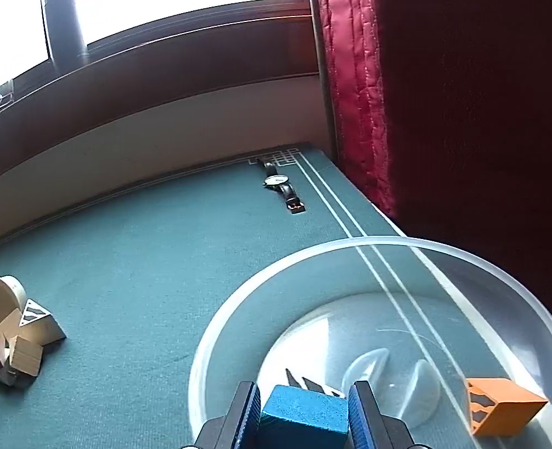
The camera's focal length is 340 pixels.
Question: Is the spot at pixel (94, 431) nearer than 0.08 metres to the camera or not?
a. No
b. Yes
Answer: a

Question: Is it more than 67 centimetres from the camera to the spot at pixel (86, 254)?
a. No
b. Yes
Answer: a

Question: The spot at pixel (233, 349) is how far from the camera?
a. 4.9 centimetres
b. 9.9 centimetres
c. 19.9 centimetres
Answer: c

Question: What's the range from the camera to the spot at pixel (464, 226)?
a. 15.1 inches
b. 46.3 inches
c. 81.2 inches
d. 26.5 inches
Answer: a

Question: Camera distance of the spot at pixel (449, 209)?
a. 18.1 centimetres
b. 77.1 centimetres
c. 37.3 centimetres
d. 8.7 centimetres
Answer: c

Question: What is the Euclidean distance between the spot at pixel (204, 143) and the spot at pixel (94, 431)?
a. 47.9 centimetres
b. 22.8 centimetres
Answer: a

